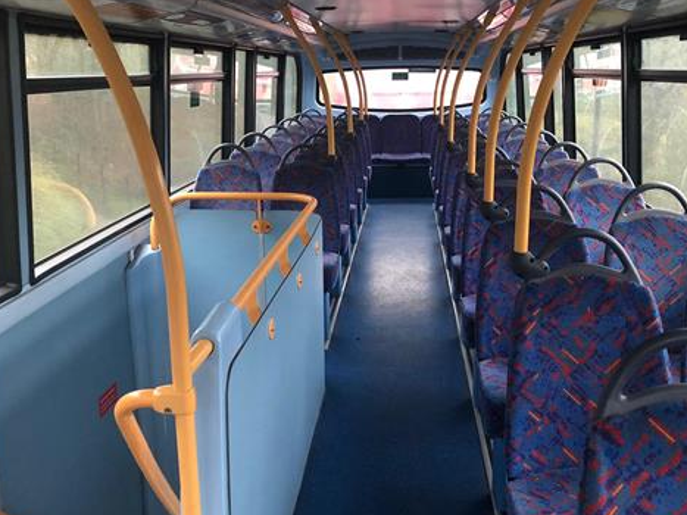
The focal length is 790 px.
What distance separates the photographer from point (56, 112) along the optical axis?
4.02 meters

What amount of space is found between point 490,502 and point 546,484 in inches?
38.2

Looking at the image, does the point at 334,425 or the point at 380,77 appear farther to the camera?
the point at 380,77

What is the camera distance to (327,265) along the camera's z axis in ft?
18.3

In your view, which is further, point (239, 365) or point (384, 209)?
point (384, 209)

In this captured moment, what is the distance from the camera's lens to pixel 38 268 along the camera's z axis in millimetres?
3659

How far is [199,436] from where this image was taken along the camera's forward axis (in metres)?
2.00

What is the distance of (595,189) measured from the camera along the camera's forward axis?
4.77 meters

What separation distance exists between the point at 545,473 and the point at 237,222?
84.9 inches

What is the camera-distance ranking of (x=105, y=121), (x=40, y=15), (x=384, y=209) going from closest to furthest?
(x=40, y=15) < (x=105, y=121) < (x=384, y=209)

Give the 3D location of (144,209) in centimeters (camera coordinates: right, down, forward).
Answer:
(-128, -31, 520)

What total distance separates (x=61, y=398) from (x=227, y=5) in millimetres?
2413

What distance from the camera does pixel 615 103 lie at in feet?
22.1

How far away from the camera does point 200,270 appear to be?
427 centimetres

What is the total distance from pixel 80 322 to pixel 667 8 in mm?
3700

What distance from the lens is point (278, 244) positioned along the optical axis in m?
2.99

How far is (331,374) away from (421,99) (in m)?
8.78

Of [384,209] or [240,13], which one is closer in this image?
[240,13]

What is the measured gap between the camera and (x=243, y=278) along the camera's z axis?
169 inches

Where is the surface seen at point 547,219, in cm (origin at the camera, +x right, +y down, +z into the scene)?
(91, -17, 349)

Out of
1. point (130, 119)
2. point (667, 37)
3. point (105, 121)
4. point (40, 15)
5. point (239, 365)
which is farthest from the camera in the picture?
point (667, 37)

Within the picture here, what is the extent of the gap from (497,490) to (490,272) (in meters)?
0.91

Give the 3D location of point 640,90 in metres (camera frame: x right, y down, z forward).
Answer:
(2.38, -1.34, 6.24)
